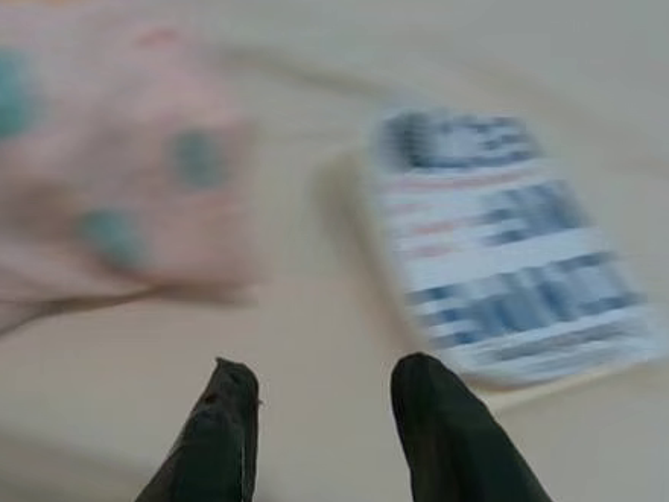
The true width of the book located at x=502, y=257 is 184mm.
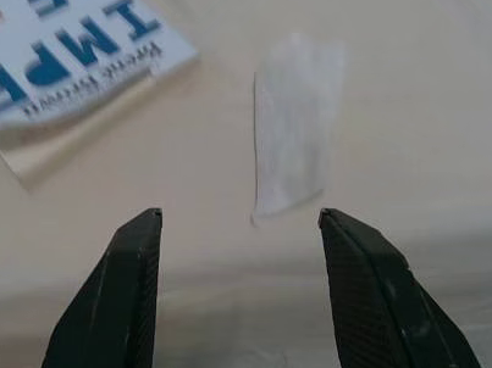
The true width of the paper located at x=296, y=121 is 46mm.
